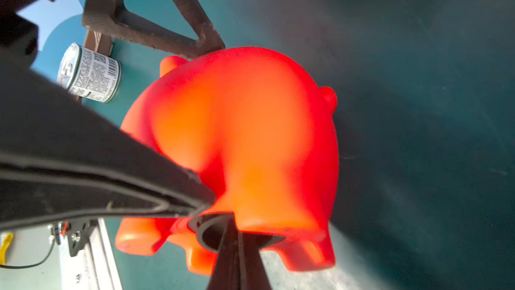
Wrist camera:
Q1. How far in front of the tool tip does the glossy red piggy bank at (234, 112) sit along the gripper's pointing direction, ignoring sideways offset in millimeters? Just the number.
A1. 19

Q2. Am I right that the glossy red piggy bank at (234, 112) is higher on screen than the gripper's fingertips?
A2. yes

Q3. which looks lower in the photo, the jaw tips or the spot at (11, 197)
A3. the jaw tips

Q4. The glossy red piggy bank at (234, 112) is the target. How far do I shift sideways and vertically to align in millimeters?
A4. right by 0, then up by 51

